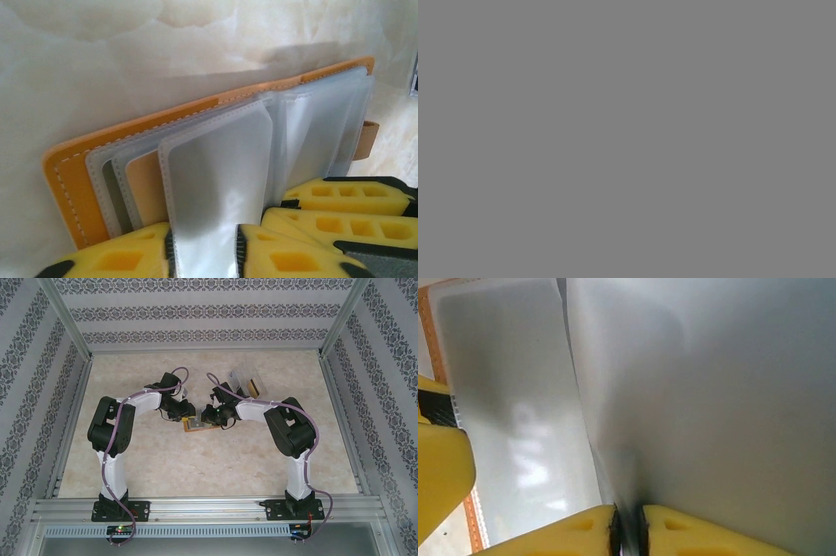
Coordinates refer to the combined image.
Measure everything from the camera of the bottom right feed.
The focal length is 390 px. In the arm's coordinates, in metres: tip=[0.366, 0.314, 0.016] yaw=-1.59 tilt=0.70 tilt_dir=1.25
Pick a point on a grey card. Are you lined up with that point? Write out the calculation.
Grey card: at (510, 382)
Where the gripper would land if lowered vertically: (632, 523)
Gap right in the image ≈ -0.035 m
Gap up in the image ≈ 0.030 m
Image right, in the arm's axes = (cos(yaw), sin(yaw)) = (cos(-1.59), sin(-1.59)) = (-0.019, -1.000)
Image up, in the arm's axes = (-sin(yaw), cos(yaw)) = (1.000, -0.019)
Move = gap right × image right + gap up × image up = -0.035 × (-0.019, -1.000) + 0.030 × (1.000, -0.019) = (0.031, 0.034) m
Goal = tip + move = (0.366, 0.314) + (0.031, 0.034) = (0.397, 0.348) m
Distance to move = √(0.031² + 0.034²) = 0.046 m
Lined up (within 0.02 m)? 0.046 ≥ 0.02, so no
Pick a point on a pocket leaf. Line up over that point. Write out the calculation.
Pocket leaf: at (709, 382)
Where the gripper would land if lowered vertically: (632, 523)
Gap right in the image ≈ 0.019 m
Gap up in the image ≈ 0.038 m
Image right, in the arm's axes = (cos(yaw), sin(yaw)) = (cos(-1.59), sin(-1.59)) = (-0.019, -1.000)
Image up, in the arm's axes = (-sin(yaw), cos(yaw)) = (1.000, -0.019)
Move = gap right × image right + gap up × image up = 0.019 × (-0.019, -1.000) + 0.038 × (1.000, -0.019) = (0.038, -0.020) m
Goal = tip + move = (0.366, 0.314) + (0.038, -0.020) = (0.404, 0.294) m
Distance to move = √(0.038² + (-0.020)²) = 0.043 m
Lined up already (within 0.02 m)? 0.043 ≥ 0.02, so no
